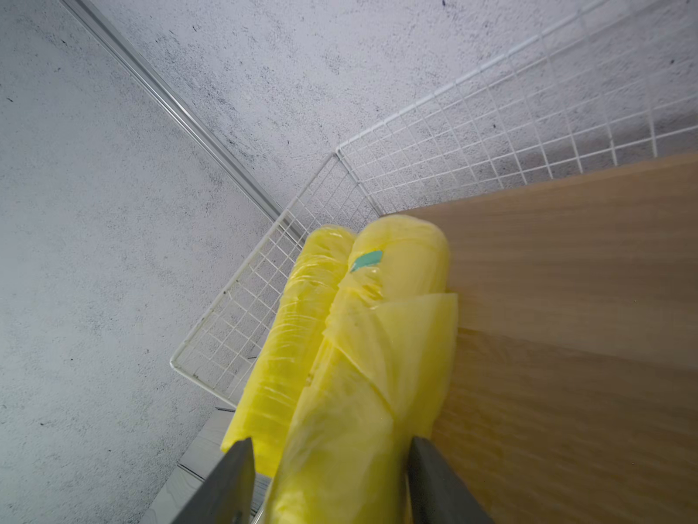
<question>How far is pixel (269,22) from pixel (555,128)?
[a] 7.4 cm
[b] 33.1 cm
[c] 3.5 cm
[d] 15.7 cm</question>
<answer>[b] 33.1 cm</answer>
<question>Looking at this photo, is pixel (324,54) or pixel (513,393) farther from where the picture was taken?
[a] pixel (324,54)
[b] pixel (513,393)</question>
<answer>[a] pixel (324,54)</answer>
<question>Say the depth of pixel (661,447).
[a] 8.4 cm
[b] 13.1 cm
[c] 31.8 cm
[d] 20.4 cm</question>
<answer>[a] 8.4 cm</answer>
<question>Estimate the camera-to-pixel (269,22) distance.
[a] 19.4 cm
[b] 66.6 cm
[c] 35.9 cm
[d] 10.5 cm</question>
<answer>[c] 35.9 cm</answer>
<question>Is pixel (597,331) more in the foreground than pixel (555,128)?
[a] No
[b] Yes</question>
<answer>[b] Yes</answer>
